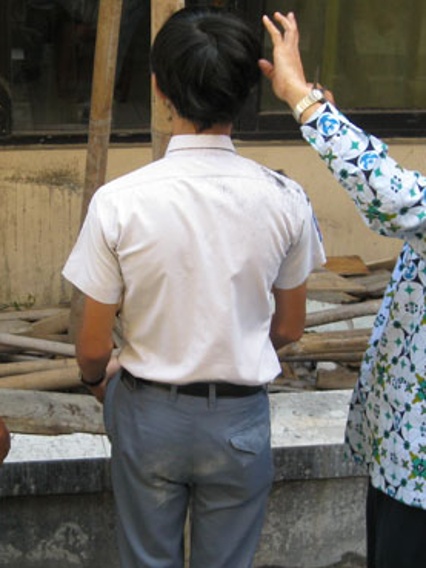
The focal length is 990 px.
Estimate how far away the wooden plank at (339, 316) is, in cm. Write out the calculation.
Opposite edges: (306, 320), (380, 305)
True size ≈ 33.7 cm
Size in the image = √((380 - 306)² + (320 - 305)²) = 76 px
Depth = focal length · true size / size in the image = 990 · 33.7 / 76 = 439.0 cm
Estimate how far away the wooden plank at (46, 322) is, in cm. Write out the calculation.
Opposite edges: (26, 332), (69, 315)
True size ≈ 21.8 cm
Size in the image = √((69 - 26)² + (332 - 315)²) = 46 px
Depth = focal length · true size / size in the image = 990 · 21.8 / 46 = 469.2 cm
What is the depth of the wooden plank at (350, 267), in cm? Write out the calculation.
Opposite edges: (322, 267), (368, 266)
True size ≈ 24.3 cm
Size in the image = √((368 - 322)² + (267 - 266)²) = 46 px
Depth = focal length · true size / size in the image = 990 · 24.3 / 46 = 523.0 cm
